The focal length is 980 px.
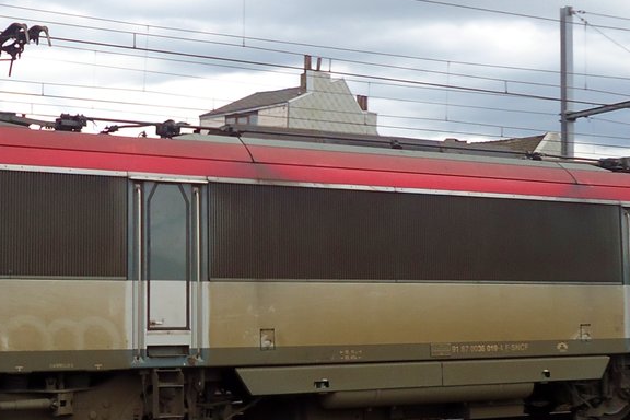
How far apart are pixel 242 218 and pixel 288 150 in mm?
1198

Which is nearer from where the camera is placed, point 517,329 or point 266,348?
point 266,348

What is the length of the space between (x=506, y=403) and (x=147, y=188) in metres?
5.87

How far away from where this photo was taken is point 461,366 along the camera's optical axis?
12.2 metres

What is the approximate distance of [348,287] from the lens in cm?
1140

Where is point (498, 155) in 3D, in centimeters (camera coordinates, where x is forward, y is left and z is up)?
(1404, -255, 76)

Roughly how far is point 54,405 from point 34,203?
203 cm

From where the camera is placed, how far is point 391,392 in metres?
11.7

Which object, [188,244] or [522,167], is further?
[522,167]

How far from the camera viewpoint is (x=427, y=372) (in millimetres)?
11902

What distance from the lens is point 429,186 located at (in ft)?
40.1

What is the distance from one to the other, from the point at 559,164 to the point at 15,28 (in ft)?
25.7

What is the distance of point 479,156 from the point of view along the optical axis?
547 inches

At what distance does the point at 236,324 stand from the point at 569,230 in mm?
5117

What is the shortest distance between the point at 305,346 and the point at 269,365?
483 millimetres

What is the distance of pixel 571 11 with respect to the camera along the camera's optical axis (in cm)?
2394

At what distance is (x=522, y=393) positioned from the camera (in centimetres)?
1289

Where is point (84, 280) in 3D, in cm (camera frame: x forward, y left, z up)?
(978, 234, -72)

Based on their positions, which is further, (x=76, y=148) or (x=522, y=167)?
(x=522, y=167)

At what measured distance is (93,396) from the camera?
9975mm

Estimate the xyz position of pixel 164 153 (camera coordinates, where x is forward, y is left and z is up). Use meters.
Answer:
(10.47, 1.63, 0.61)
